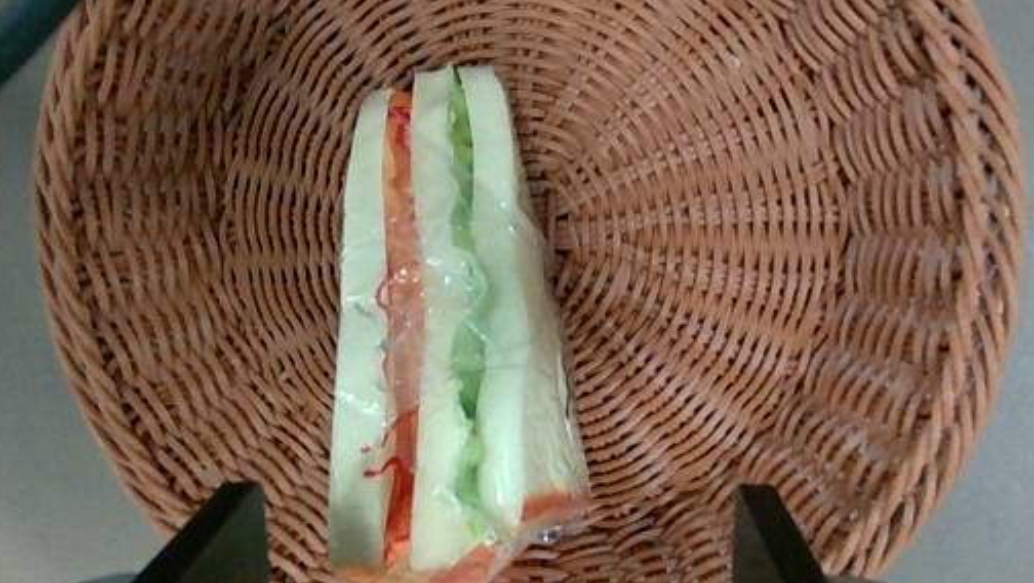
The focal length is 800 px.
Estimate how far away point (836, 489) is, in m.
0.239
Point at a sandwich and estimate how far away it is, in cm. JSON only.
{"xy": [448, 354], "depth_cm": 19.1}
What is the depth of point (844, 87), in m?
0.243
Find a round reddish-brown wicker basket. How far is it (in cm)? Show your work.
Location: (807, 146)
Edge pixels: (37, 223), (1022, 223)
Apparent span = 1022 − 37 = 985 px
Real span ≈ 29.4 cm
Depth = focal length × real span / apparent span = 800 × 29.4 / 985 = 23.9 cm
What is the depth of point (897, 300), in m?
0.238
